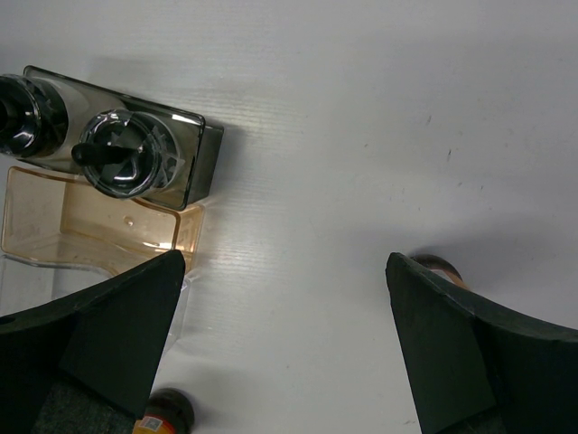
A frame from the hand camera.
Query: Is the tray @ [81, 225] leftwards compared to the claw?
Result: yes
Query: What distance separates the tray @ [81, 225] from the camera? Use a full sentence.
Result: The tray @ [81, 225] is at a depth of 37.7 centimeters.
